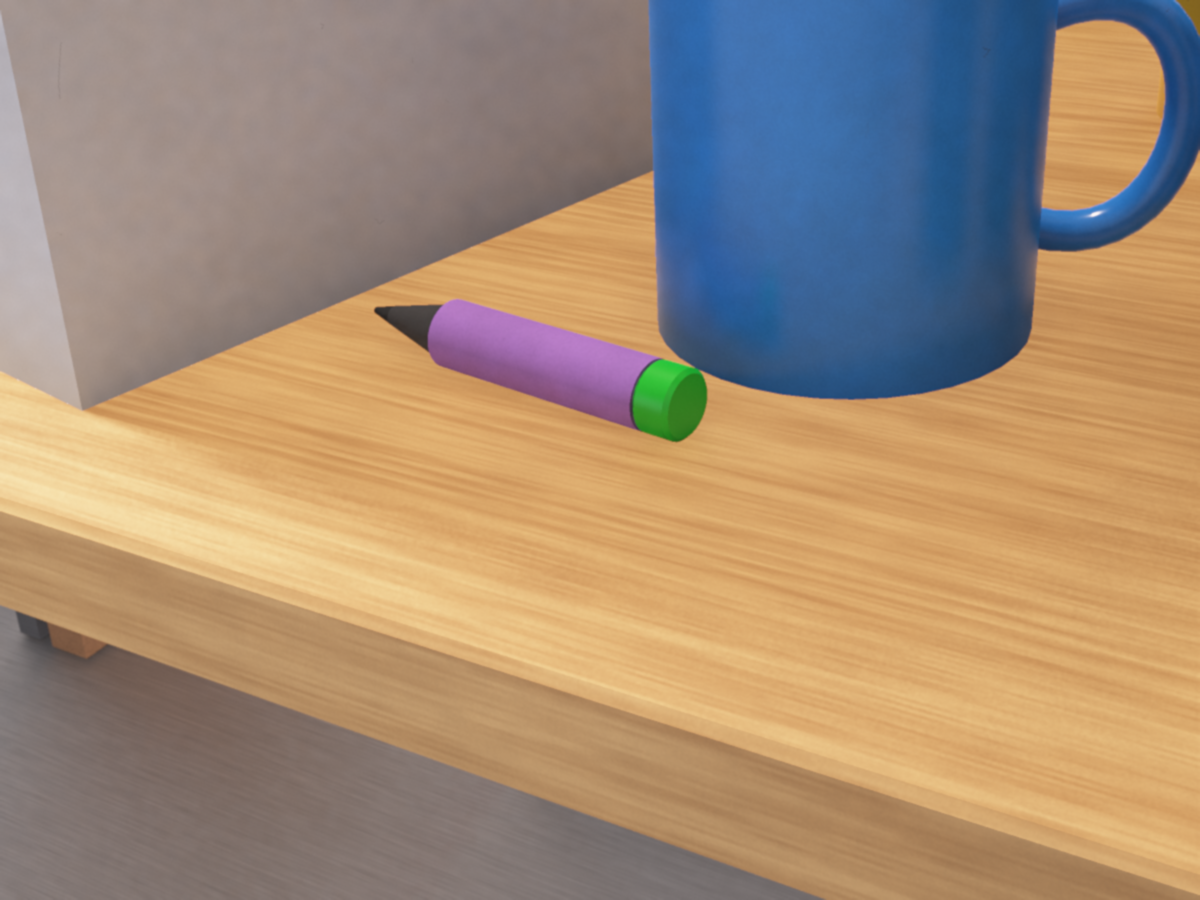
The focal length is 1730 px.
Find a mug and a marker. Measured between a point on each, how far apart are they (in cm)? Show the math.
Mug: pixel (876, 182), depth: about 36.7 cm
Marker: pixel (558, 366), depth: about 38.3 cm
Offset across the image: about 7.8 cm
Depth offset = 38.3 - 36.7 = 1.6 cm
Straight-line distance = sqrt(offset across the image^2 + depth offset^2) = sqrt(7.8^2 + 1.6^2) = 8.0 cm
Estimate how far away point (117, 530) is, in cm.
35.3
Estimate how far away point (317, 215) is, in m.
0.44
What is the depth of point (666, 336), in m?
0.42
